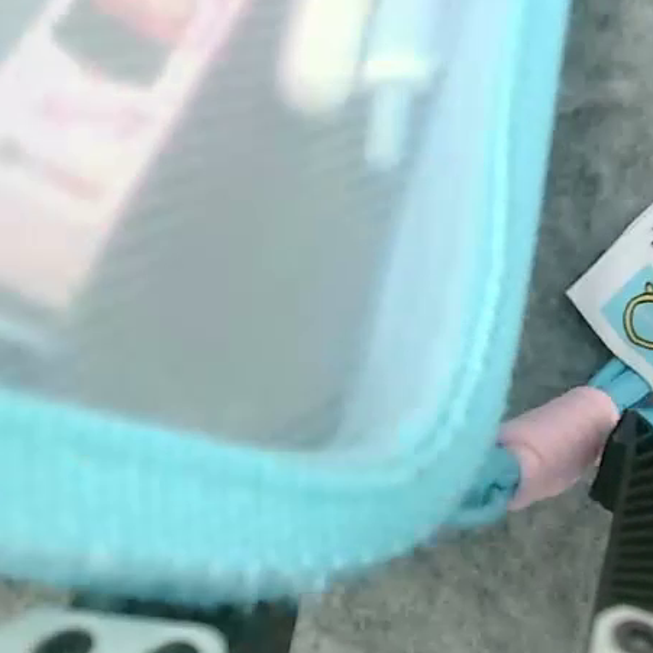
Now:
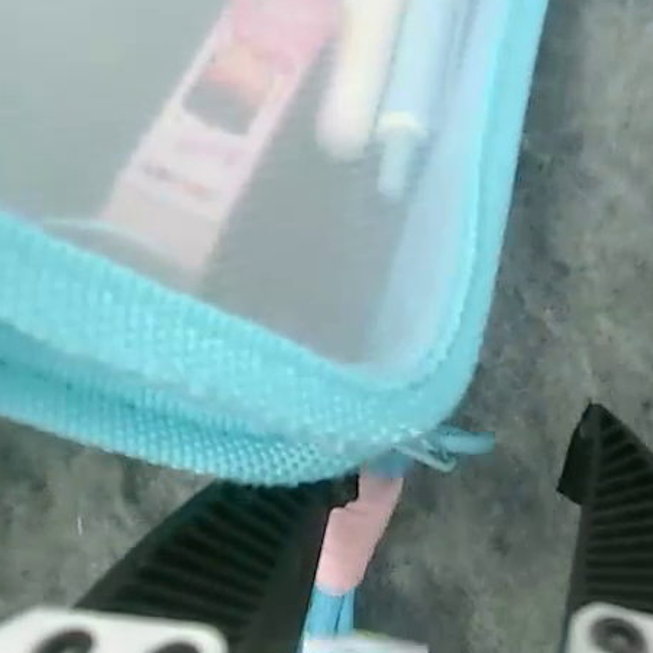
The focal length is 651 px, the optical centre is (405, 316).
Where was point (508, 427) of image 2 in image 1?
[529, 602]
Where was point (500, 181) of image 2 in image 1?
moved
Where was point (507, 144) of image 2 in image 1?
moved
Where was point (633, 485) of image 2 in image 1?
on the gripper
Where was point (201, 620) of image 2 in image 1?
on the gripper
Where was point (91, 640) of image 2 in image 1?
on the gripper
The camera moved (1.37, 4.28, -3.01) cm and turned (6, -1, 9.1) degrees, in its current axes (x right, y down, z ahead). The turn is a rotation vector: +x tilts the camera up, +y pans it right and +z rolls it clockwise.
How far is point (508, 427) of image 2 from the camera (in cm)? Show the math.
In image 1: (529, 602)
Lens distortion: small
Without the rotation = (529, 602) rotated by (-6, 1, -9.1) degrees = (599, 663)
Disparity in y = 663 - 427 = 236 px
Pixels from centre = 663 - 316 = 347 px
Depth = (focal length * move down - pixels from centre * move ahead) / disparity = (651 * 4.28 - 347 * (-3.01)) / 236 = (2786.28 - (-1044.47)) / 236 = 3830.75 / 236 = 16.2 cm
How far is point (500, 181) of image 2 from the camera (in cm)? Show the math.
In image 1: it moved, so can't triangulate
Estimated depth ~ 12.6 cm
